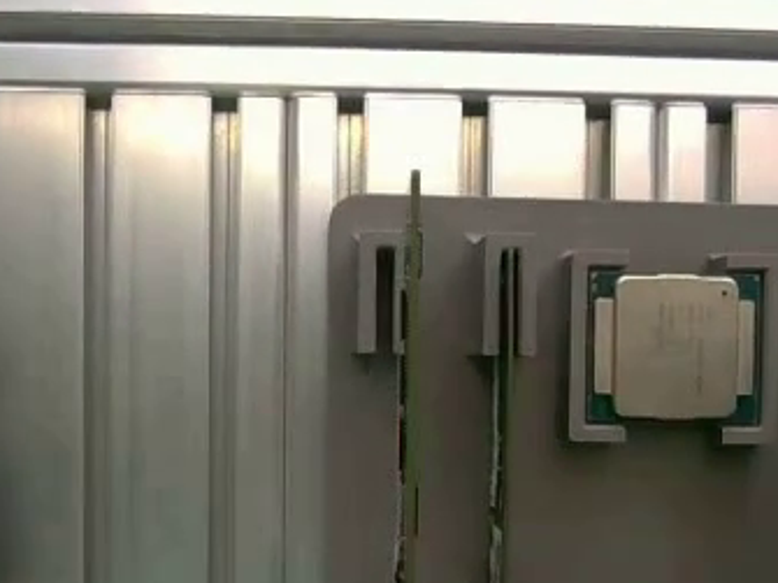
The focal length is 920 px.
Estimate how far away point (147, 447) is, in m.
0.291
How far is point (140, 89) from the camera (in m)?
0.289
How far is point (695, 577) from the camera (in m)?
0.291
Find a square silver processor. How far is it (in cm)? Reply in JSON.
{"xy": [676, 347], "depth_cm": 27.4}
